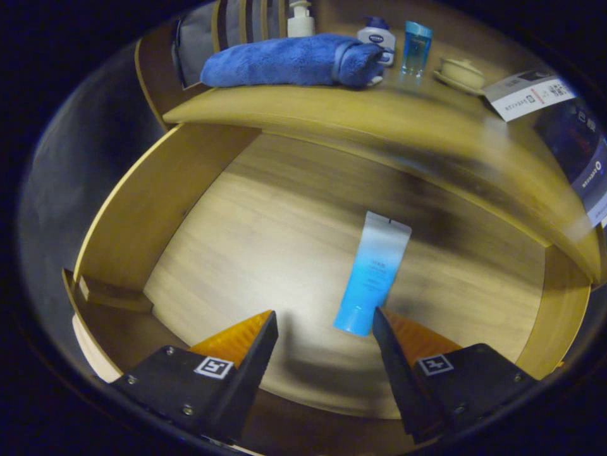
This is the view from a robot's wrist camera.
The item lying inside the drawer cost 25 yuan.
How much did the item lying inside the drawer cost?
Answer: 25 yuan
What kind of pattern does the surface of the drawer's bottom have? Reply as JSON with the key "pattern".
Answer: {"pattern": "wood grain"}
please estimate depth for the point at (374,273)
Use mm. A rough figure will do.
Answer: approx. 161 mm
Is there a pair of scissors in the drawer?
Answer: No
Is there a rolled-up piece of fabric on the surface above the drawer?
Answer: Yes
